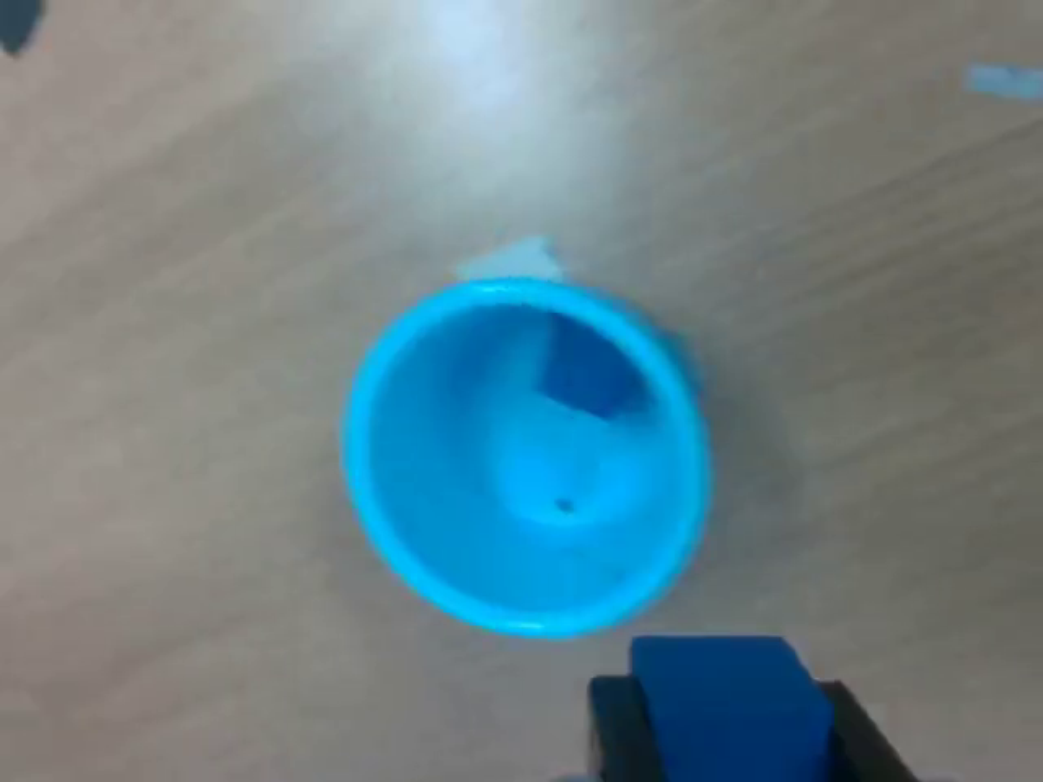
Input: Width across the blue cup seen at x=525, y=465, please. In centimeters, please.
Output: 9.9
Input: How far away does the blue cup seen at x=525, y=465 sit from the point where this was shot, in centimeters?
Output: 33.7
